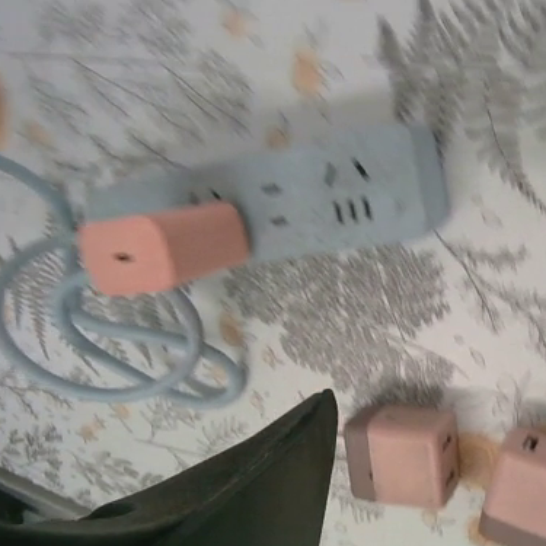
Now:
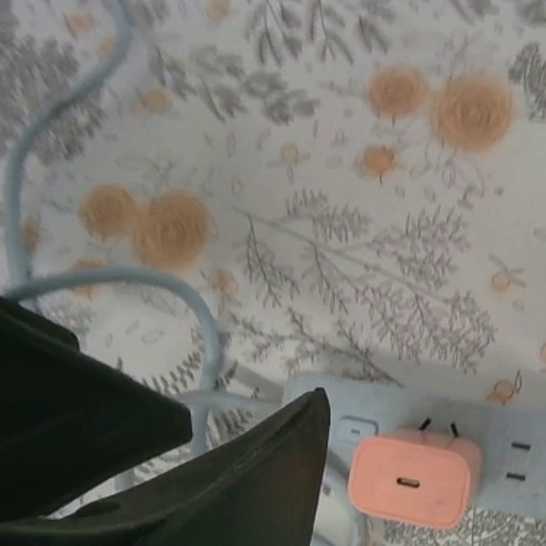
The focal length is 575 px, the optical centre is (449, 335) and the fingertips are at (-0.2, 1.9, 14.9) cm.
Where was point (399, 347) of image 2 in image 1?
[181, 133]
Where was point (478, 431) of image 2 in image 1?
[234, 189]
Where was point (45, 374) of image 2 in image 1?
out of view
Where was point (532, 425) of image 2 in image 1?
[274, 165]
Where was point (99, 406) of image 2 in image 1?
out of view
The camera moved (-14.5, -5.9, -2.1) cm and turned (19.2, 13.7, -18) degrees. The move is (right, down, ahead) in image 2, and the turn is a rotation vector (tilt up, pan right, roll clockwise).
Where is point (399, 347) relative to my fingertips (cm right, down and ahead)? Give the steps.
In image 1: (181, 133)
Lens distortion: small
Corrected for the turn = (181, 133) rotated by (-19.2, -13.7, 18) degrees = (78, 221)
Shift in x = 78 - 399 = -321 px
Pixels from centre = 78 - 449 = -371 px
Depth = (focal length * move right - pixels from centre * move ahead) / shift = (575 * (-14.5) - (-371) * (-2.1)) / (-321) = (-8337.5 - 779.1) / (-321) = -9116.6 / (-321) = 28.4 cm
Right of the camera = (x - centre x) * depth / focal length = (399 - 449) * 28.4 / 575 = -2.5 cm
Down from the camera = (y - centre y) * depth / focal length = (347 - 335) * 28.4 / 575 = 0.6 cm
From the fingertips = (right, down, depth) - fingertips = (-2.5, 0.6, 28.4) - (-0.2, 1.9, 14.9) = (-2.3, -1.3, 13.5) cm
If I closed now, would that point be between the fingertips? no
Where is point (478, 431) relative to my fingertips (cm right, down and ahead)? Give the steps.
In image 1: (234, 189)
Lens distortion: small
Corrected for the turn = (234, 189) rotated by (-19.2, -13.7, 18) degrees = (108, 292)
Shift in x = 108 - 478 = -370 px
Pixels from centre = 108 - 449 = -341 px
Depth = (focal length * move right - pixels from centre * move ahead) / shift = (575 * (-14.5) - (-341) * (-2.1)) / (-370) = (-8337.5 - 716.1) / (-370) = -9053.6 / (-370) = 24.5 cm
Right of the camera = (x - centre x) * depth / focal length = (478 - 449) * 24.5 / 575 = 1.2 cm
Down from the camera = (y - centre y) * depth / focal length = (431 - 335) * 24.5 / 575 = 4.1 cm
From the fingertips = (right, down, depth) - fingertips = (1.2, 4.1, 24.5) - (-0.2, 1.9, 14.9) = (1.4, 2.2, 9.6) cm
If I closed now, would that point be between the fingertips? no
